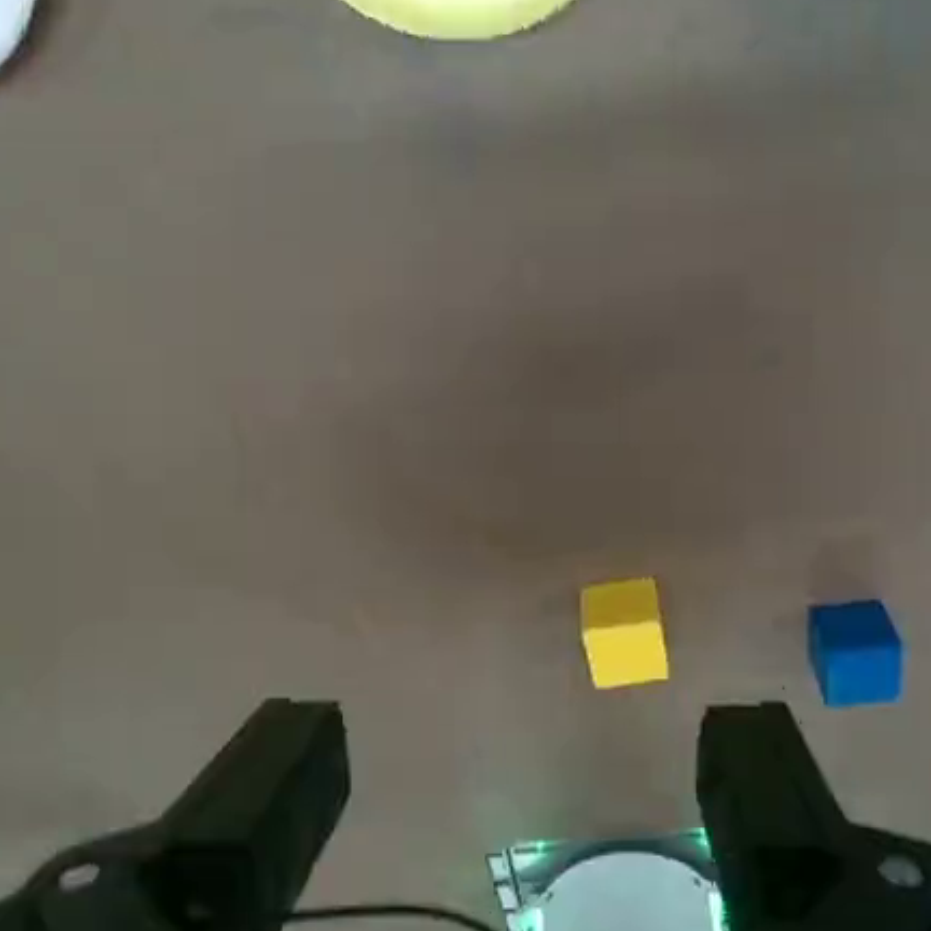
**Does moving the yellow cube at (621,615) to the image centre require increasing its x-coordinate?**
no

**For someone standing across from the camera and looking straight back at it, is the blue cube at (856,643) to the left or right of the yellow cube at (621,615)?**
left

